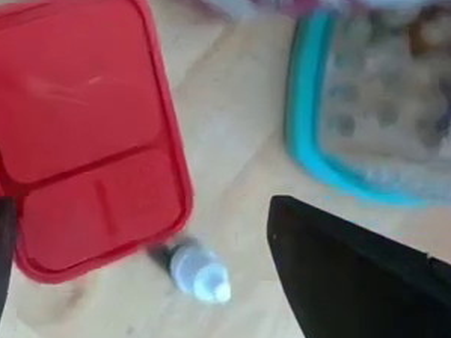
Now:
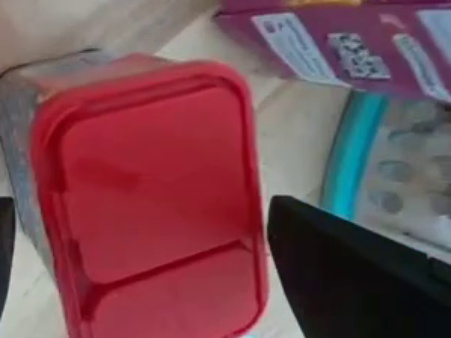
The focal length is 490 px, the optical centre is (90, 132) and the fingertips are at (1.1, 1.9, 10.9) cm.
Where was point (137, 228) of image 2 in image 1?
[51, 134]
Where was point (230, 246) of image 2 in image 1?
[148, 146]
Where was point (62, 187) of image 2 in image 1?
out of view
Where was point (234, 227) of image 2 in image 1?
[149, 127]
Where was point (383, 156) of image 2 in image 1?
[334, 81]
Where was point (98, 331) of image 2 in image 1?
[27, 228]
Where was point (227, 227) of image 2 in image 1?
[142, 127]
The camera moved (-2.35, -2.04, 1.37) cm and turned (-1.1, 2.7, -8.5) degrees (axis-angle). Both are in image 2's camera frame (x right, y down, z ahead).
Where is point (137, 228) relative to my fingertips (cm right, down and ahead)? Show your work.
Same point in image 1: (51, 134)
Lens distortion: small
Without the rotation = (51, 134) rotated by (1.1, -2.7, 8.5) degrees = (29, 117)
Parallax in y = 117 − 228 = -111 px
Pixels from centre = 117 − 132 = -15 px
Depth = (focal length × move down − pixels from centre × move ahead) / parallax = (490 × (-2.04) − (-15) × 1.37) / (-111) = (-999.6 − (-20.55)) / (-111) = -979.05 / (-111) = 8.8 cm
Right of the camera = (x − centre x) × depth / focal length = (137 − 90) × 8.8 / 490 = 0.8 cm
Down from the camera = (y − centre y) × depth / focal length = (228 − 132) × 8.8 / 490 = 1.7 cm
Offset = (right, down, depth) − fingertips = (0.8, 1.7, 8.8) − (1.1, 1.9, 10.9) = (-0.3, -0.2, -2.1) cm
Between the fingers? yes
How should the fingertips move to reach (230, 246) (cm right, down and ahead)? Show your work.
Same point in image 1: (148, 146)
Lens distortion: small
Without the rotation = (148, 146) rotated by (1.1, -2.7, 8.5) degrees = (123, 143)
Parallax in x = 123 − 230 = -107 px
Pixels from centre = 123 − 90 = 33 px
Depth = (focal length × move right − pixels from centre × move ahead) / parallax = (490 × (-2.35) − 33 × 1.37) / (-107) = (-1151.5 − 45.21) / (-107) = -1196.71 / (-107) = 11.2 cm
Right of the camera = (x − centre x) × depth / focal length = (230 − 90) × 11.2 / 490 = 3.2 cm
Down from the camera = (y − centre y) × depth / focal length = (246 − 132) × 11.2 / 490 = 2.6 cm
Offset = (right, down, depth) − fingertips = (3.2, 2.6, 11.2) − (1.1, 1.9, 10.9) = (2.1, 0.7, 0.3) cm
Between the fingers? maybe
